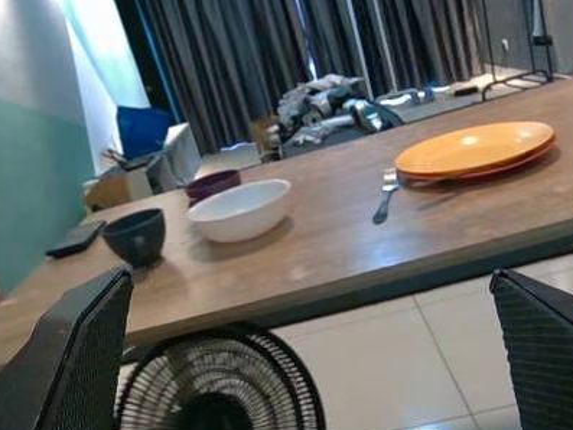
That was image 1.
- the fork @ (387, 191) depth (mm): 772
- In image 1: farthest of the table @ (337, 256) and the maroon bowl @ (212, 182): maroon bowl
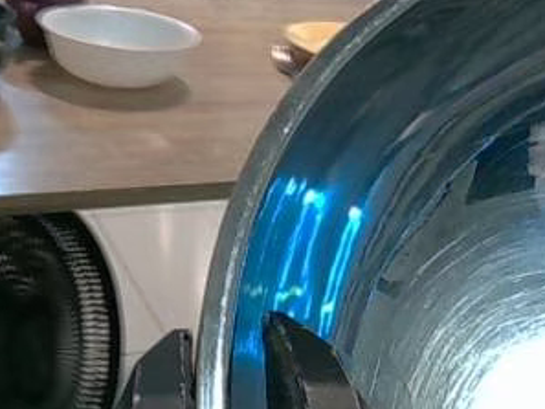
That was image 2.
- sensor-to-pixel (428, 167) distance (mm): 132
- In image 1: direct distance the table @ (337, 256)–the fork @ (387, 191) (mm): 191
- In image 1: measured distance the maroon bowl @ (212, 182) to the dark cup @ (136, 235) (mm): 207
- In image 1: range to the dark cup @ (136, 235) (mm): 730
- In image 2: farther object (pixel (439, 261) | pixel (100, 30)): pixel (100, 30)
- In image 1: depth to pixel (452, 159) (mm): 769
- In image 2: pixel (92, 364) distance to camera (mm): 773
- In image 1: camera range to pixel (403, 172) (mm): 778
